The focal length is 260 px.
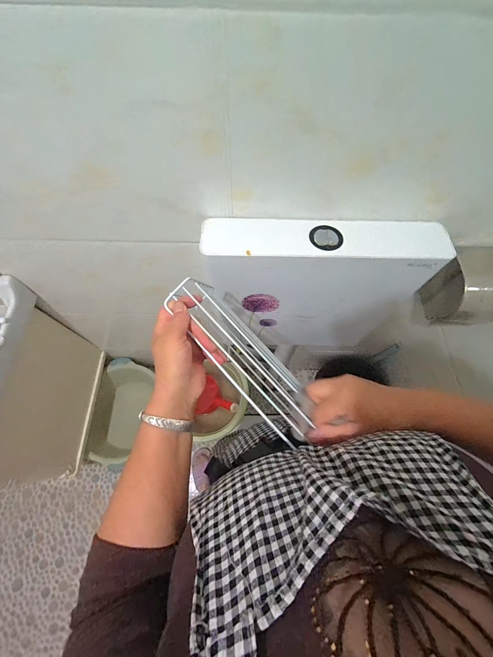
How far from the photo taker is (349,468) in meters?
0.226

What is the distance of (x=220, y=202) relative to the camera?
42.3 cm

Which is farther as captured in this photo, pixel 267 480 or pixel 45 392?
pixel 45 392

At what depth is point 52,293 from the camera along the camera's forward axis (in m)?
0.681

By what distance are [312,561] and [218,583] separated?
2.51 inches

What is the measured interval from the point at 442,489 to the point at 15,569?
1420 millimetres

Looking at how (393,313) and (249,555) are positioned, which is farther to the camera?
(393,313)

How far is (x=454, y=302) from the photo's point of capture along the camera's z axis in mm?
525

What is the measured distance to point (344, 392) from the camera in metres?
0.301

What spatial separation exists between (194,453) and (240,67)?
118.4 cm

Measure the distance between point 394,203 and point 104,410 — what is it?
118.5cm

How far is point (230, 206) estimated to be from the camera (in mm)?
430

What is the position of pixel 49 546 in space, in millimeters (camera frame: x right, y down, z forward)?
(-733, 811, 983)

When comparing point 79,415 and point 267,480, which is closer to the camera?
point 267,480

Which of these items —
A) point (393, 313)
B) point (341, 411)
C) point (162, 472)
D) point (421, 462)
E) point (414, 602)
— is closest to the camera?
point (414, 602)

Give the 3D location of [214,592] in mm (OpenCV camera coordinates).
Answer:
(-20, 165, 165)

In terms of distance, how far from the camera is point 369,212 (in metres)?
0.441

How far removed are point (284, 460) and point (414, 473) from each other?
109 mm

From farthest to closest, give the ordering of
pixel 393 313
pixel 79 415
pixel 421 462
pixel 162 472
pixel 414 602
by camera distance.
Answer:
pixel 79 415 → pixel 393 313 → pixel 162 472 → pixel 421 462 → pixel 414 602

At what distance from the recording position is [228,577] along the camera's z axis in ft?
0.556

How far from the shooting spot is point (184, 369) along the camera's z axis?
0.292m

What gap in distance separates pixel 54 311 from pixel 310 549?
868mm

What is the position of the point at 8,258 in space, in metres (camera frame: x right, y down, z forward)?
(-0.515, -0.151, 0.569)
